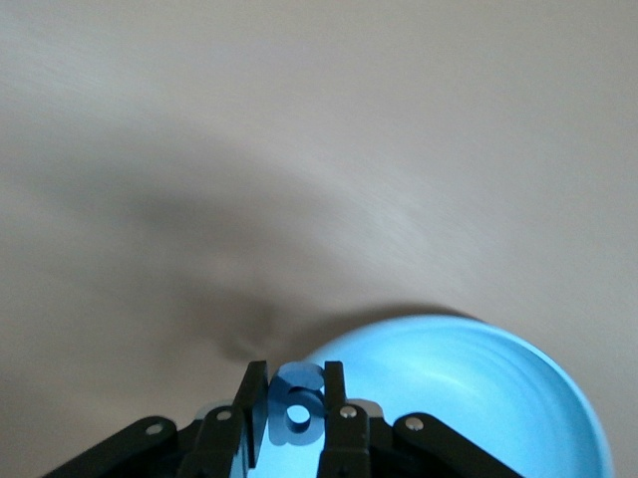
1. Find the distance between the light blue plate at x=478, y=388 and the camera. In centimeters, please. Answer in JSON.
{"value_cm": 21.9}
